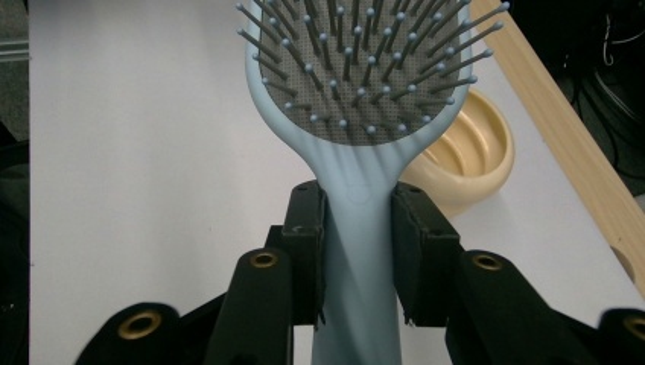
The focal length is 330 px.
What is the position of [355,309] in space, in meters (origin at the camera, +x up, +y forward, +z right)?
(-0.031, 0.081, 0.008)

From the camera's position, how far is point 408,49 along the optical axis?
0.287ft

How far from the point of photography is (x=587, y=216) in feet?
1.122

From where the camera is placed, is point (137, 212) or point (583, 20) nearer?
point (137, 212)

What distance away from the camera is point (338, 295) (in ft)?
0.272

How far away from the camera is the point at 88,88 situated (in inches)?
12.29

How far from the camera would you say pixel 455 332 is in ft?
0.216

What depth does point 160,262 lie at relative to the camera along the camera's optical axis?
26.3 cm

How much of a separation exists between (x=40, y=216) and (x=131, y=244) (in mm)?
75

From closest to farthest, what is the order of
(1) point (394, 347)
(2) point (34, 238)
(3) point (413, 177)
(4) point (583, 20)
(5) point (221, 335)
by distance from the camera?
1. (5) point (221, 335)
2. (1) point (394, 347)
3. (3) point (413, 177)
4. (2) point (34, 238)
5. (4) point (583, 20)

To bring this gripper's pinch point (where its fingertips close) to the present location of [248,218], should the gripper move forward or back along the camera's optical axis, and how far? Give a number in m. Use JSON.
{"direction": "forward", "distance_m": 0.175}

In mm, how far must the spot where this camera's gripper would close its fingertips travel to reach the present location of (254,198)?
195

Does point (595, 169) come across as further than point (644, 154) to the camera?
No

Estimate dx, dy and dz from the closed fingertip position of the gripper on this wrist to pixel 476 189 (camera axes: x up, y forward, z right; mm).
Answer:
(2, 111, 96)

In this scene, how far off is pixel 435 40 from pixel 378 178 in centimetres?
4.2

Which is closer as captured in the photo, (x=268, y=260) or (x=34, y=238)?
(x=268, y=260)

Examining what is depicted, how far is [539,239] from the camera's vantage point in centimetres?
32.2

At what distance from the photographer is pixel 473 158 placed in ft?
0.829

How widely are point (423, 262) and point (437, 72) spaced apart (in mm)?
52

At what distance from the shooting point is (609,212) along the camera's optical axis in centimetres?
37.2

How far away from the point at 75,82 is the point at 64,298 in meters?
0.199

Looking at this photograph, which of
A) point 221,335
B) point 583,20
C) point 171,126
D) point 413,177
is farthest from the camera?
point 583,20

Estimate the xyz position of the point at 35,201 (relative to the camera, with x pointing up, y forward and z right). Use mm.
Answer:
(-16, 266, -232)

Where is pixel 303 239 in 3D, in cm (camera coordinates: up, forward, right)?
(-1.2, 6.9, -0.4)

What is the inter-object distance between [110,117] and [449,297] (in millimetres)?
335

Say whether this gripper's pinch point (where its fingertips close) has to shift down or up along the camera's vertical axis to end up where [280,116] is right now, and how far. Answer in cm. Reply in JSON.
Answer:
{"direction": "up", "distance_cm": 2.5}

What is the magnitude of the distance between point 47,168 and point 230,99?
166mm
